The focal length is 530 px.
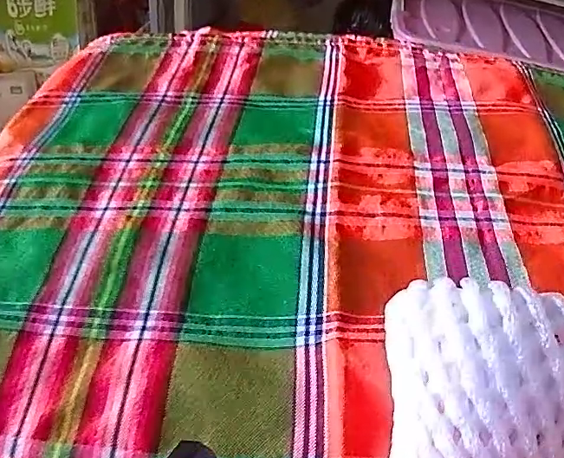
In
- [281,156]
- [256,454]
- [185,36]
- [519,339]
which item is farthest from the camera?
[185,36]

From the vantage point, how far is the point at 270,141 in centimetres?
27.7

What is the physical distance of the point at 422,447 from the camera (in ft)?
0.419

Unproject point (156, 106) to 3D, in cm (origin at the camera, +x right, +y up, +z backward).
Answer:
(-7.7, 7.3, -30.7)

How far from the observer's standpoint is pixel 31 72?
1.046 m

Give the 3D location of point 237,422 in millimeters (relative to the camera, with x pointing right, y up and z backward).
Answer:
(-16, -60, -162)

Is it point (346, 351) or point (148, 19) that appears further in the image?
point (148, 19)

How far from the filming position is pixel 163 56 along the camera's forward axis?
346 mm

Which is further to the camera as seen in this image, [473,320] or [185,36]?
[185,36]

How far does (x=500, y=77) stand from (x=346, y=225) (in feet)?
0.582

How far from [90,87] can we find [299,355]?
0.784 ft

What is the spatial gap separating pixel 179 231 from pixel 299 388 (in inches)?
3.59

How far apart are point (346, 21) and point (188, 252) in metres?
1.091

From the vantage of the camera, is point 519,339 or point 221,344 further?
point 221,344

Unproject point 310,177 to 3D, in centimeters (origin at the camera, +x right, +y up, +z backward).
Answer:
(1.3, 2.4, -25.3)

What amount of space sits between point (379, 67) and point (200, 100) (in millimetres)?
117

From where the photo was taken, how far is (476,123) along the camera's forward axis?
0.945 ft

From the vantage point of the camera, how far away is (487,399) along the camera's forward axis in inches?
4.76

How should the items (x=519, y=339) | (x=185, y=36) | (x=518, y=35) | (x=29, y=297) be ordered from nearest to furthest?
1. (x=519, y=339)
2. (x=29, y=297)
3. (x=185, y=36)
4. (x=518, y=35)

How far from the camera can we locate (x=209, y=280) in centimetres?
20.8

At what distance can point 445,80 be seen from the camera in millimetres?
326

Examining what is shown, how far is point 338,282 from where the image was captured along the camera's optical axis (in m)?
0.204

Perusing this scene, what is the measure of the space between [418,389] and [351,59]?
263mm
